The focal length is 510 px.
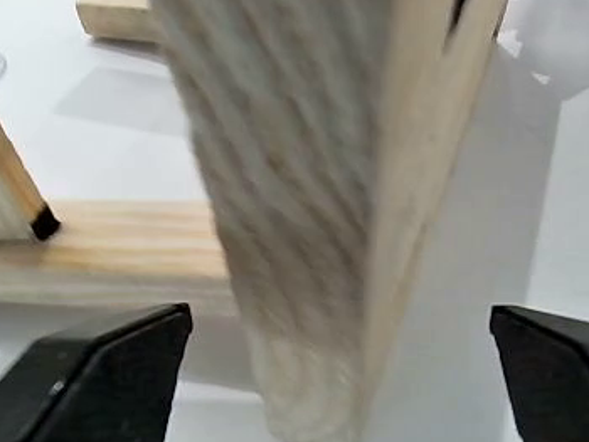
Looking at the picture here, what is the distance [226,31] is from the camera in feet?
0.229

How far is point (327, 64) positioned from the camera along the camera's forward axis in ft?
0.217

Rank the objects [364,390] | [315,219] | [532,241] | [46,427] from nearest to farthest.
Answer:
[46,427] → [315,219] → [364,390] → [532,241]

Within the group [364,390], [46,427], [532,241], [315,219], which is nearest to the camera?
[46,427]

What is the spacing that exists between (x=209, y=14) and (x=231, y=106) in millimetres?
12

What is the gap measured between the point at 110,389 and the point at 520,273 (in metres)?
0.152

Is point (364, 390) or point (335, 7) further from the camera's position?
point (364, 390)

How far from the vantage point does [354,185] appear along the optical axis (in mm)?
74

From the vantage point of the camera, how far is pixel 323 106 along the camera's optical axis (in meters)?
0.069

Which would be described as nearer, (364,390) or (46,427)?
(46,427)

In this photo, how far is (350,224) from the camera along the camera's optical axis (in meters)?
0.079

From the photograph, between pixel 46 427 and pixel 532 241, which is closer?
pixel 46 427

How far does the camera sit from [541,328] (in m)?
0.076

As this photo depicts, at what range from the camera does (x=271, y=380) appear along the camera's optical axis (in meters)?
0.124

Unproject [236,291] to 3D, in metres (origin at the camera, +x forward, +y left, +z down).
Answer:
(0.105, 0.012, 0.015)

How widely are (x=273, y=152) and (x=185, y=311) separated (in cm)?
3.7

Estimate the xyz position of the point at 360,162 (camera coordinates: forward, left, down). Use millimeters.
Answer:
(71, -9, -8)

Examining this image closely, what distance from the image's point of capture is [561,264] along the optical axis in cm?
17.7

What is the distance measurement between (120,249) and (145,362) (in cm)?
9.2

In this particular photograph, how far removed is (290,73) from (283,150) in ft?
0.037

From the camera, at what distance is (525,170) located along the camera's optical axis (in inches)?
8.50

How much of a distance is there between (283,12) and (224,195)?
0.032 m

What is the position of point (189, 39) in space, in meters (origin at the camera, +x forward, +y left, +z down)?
(0.073, 0.014, -0.024)
